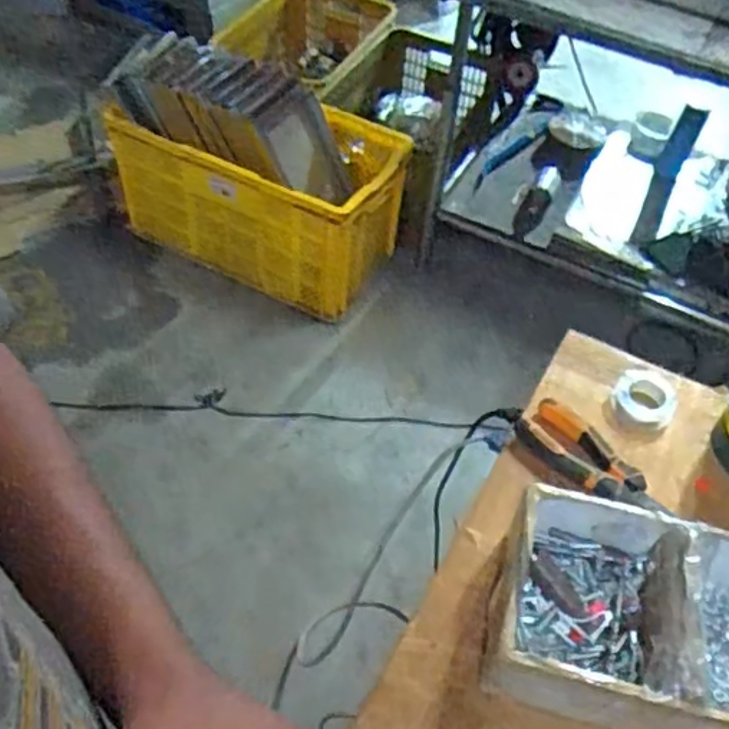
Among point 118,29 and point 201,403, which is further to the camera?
point 118,29

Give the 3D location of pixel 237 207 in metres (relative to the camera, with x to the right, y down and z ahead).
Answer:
(-0.278, -0.344, 1.776)

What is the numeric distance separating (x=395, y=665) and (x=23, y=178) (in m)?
1.896

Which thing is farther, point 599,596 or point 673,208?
point 673,208

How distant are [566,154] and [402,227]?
452 millimetres

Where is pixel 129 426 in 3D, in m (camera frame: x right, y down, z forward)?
(-0.447, 0.120, 1.542)

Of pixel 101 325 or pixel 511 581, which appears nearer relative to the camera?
pixel 511 581

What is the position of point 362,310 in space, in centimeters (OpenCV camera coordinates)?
(-0.5, -12.3, 185.3)

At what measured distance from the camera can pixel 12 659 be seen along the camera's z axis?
0.909 ft

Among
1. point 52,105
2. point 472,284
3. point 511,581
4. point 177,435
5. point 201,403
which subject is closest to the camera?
point 511,581

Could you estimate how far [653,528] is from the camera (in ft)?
2.052

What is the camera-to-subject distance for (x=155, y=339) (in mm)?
1845

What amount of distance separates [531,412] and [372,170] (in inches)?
47.42

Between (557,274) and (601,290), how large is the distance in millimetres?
107

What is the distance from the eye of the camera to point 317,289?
72.40 inches

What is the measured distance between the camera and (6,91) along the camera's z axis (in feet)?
6.839

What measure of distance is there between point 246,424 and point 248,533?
0.986ft

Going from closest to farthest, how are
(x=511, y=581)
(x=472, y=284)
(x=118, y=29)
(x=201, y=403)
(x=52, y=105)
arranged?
(x=511, y=581) → (x=201, y=403) → (x=472, y=284) → (x=52, y=105) → (x=118, y=29)

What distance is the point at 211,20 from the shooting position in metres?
2.312

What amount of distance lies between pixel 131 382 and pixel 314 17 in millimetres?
1183

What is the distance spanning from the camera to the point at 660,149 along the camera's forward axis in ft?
6.417

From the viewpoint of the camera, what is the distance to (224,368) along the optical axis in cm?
180.7

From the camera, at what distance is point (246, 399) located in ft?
5.699
